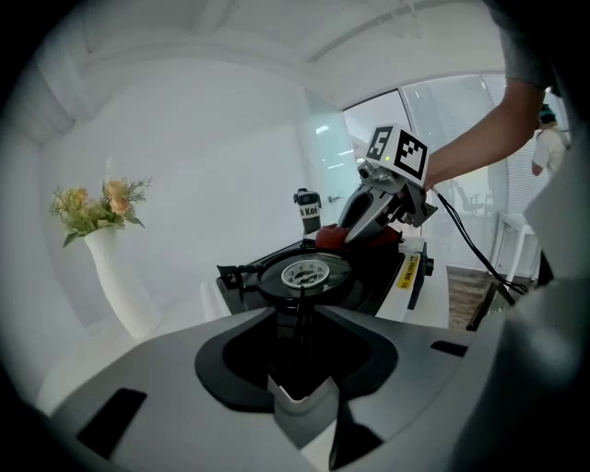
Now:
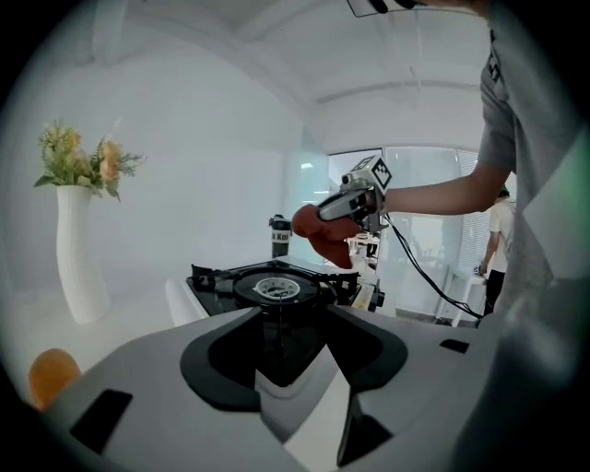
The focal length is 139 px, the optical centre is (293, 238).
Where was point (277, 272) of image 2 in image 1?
[305, 253]
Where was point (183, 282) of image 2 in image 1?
[214, 283]
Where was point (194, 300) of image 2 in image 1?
[221, 299]
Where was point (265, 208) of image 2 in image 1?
[291, 185]
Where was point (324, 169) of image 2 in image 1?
[341, 126]
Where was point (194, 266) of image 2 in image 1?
[219, 267]
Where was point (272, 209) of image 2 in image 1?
[295, 184]
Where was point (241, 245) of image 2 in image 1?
[276, 228]
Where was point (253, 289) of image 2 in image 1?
[280, 277]
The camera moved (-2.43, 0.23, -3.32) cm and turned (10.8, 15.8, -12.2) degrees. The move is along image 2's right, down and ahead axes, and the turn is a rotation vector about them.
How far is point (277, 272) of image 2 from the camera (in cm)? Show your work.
In image 1: (305, 253)
Lens distortion: small
With the camera's turn undone = (305, 253) rotated by (-10.8, -15.8, 12.2) degrees = (260, 279)
Shift in x = 260 - 277 = -17 px
Pixels from centre = 260 - 293 = -33 px
Depth = (focal length * move right - pixels from centre * move ahead) / shift = (139 * (-2.43) - (-33) * (-3.32)) / (-17) = (-337.77 - 109.56) / (-17) = -447.33 / (-17) = 26.3 cm
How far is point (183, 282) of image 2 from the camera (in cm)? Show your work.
In image 1: (214, 283)
Lens distortion: too large to triangulate
Depth ≈ 18.1 cm
